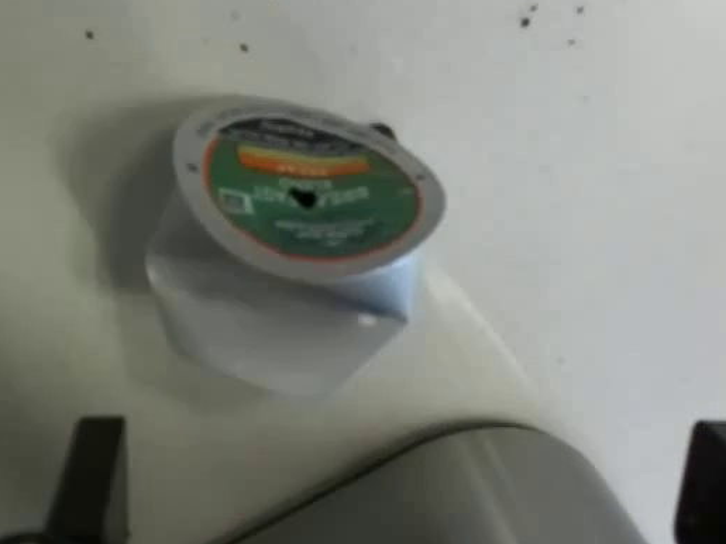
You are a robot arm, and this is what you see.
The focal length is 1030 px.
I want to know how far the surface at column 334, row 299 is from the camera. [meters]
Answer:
The depth is 0.18 m.
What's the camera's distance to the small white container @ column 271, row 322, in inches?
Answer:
It's about 7 in away.
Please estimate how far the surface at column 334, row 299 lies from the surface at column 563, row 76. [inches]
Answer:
Close to 3 in.
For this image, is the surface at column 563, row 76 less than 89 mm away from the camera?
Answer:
no
